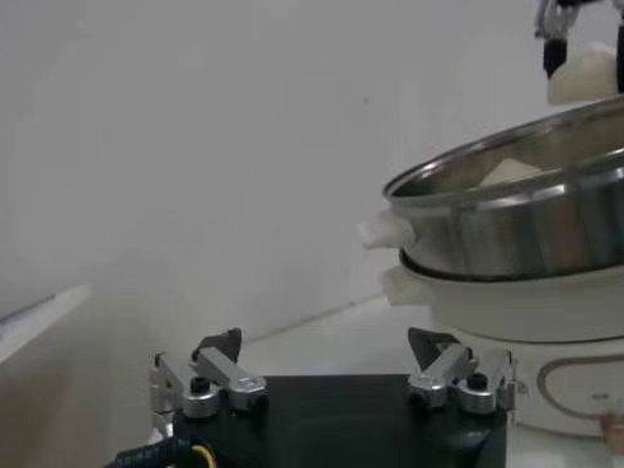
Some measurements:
### What's the depth to the point at [409, 110]? Tell me briefly.
The camera is separated from the point at [409, 110] by 27.2 inches.

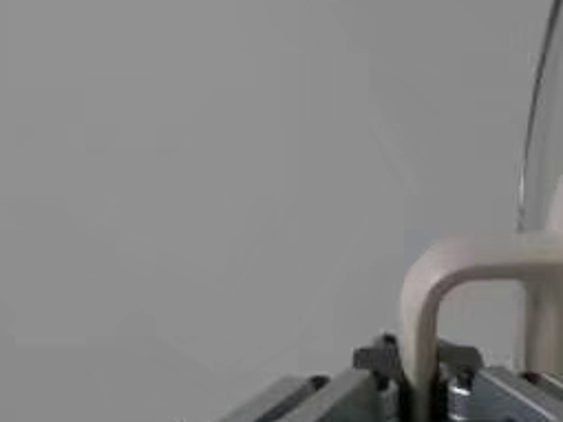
### What's the depth to the point at [137, 387]? Tell me briefly.
The camera is separated from the point at [137, 387] by 28.9 inches.

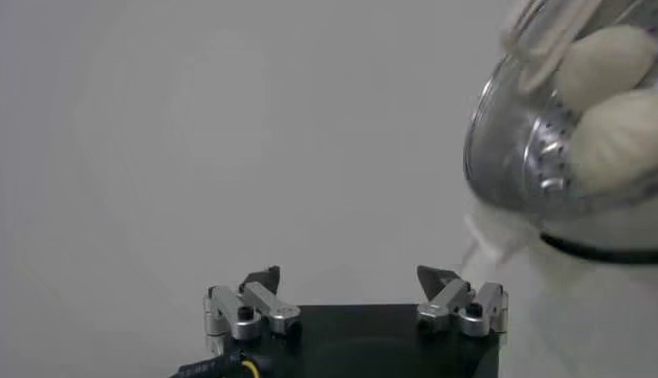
### What's the depth to the point at [479, 56]? Tell me briefly.
The camera is separated from the point at [479, 56] by 21.5 inches.

